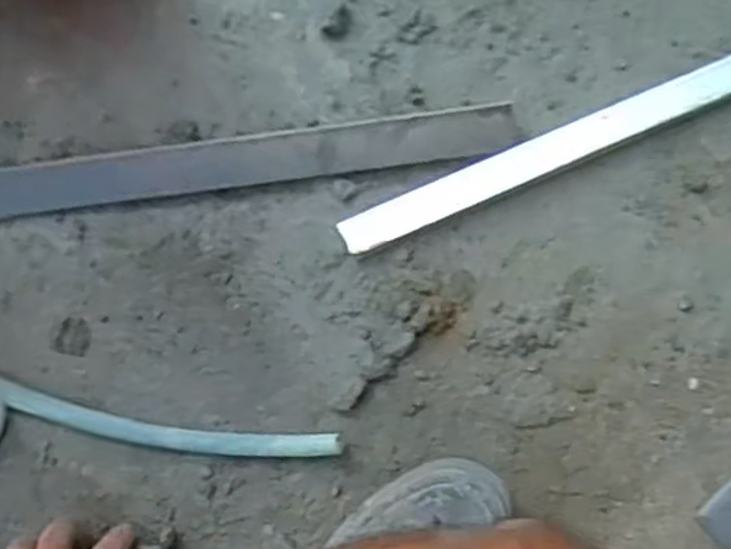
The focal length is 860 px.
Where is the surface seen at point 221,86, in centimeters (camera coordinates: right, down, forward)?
(-10.7, -14.1, 69.3)

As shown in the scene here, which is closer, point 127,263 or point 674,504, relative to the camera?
point 674,504

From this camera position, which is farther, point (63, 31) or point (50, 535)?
point (63, 31)

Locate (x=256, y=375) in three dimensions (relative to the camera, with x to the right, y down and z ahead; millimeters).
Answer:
(-79, 77, 652)

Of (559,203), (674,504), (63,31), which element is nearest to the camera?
(674,504)

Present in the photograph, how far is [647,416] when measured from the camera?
598mm

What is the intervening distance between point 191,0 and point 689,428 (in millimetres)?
497

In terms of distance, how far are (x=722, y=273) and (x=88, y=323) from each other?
1.550ft

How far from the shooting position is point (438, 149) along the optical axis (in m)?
0.65

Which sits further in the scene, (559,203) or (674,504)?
(559,203)

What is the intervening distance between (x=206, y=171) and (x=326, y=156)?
0.280 feet

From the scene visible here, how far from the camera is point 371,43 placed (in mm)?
679

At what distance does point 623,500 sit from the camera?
1.932 ft

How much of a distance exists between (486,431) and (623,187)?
0.21m

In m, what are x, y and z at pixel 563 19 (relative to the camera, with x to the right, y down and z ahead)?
(0.153, -0.194, 0.666)

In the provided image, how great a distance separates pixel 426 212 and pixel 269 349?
15.5 centimetres

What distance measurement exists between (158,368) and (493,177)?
28.5cm

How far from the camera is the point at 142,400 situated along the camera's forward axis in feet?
2.15

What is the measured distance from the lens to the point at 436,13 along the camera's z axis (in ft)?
2.20

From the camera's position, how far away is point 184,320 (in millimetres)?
661

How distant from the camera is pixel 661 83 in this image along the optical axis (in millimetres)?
638

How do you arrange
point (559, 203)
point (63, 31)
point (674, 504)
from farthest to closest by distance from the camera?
point (63, 31), point (559, 203), point (674, 504)

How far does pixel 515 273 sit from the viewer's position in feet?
2.09
